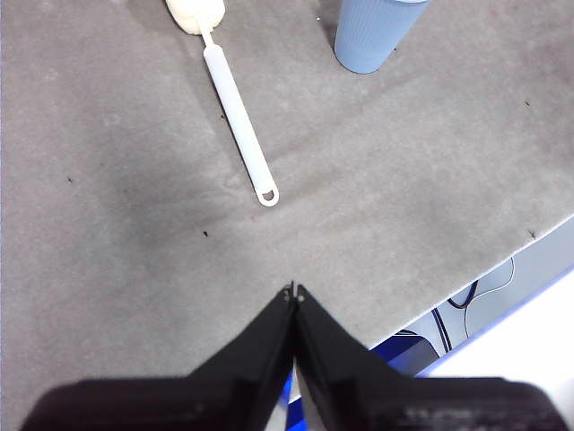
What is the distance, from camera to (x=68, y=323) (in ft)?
1.006

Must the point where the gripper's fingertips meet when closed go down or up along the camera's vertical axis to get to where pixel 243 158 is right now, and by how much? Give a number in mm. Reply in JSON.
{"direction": "up", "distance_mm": 80}

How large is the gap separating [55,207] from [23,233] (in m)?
0.030

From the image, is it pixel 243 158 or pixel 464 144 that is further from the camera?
pixel 464 144

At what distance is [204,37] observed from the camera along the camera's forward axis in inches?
15.82

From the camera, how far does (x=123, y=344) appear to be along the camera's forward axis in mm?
308

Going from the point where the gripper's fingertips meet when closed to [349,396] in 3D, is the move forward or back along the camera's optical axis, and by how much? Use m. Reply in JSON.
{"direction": "back", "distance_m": 0.071}

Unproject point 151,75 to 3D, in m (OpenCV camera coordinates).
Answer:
(-0.139, -0.137, 0.400)

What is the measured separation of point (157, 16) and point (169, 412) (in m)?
0.460

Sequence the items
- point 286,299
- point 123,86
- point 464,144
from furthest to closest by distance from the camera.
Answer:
point 464,144 → point 123,86 → point 286,299

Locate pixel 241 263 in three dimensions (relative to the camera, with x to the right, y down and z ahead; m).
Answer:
(-0.044, 0.040, 0.344)

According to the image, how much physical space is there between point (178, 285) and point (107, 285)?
0.053m

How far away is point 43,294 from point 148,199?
0.106 meters

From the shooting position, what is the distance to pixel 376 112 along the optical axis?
0.425 metres

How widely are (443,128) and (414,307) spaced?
0.639 ft

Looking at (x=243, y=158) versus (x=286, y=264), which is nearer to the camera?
(x=286, y=264)

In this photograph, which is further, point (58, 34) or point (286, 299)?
point (58, 34)

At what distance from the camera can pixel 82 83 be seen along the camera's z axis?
38.4 centimetres

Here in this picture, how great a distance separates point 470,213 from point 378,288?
127mm

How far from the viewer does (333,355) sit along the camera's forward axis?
0.087 metres

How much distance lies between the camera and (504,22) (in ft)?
1.672

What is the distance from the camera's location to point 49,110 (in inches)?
14.50

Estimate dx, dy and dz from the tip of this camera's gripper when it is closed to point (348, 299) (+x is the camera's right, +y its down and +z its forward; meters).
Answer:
(0.047, 0.045, 0.217)

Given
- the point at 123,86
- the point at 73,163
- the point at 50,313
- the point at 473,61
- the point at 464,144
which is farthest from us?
the point at 473,61

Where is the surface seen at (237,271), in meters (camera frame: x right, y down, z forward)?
(-0.048, 0.047, 0.341)

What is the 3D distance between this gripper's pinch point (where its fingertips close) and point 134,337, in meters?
0.226

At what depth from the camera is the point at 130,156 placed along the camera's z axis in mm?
364
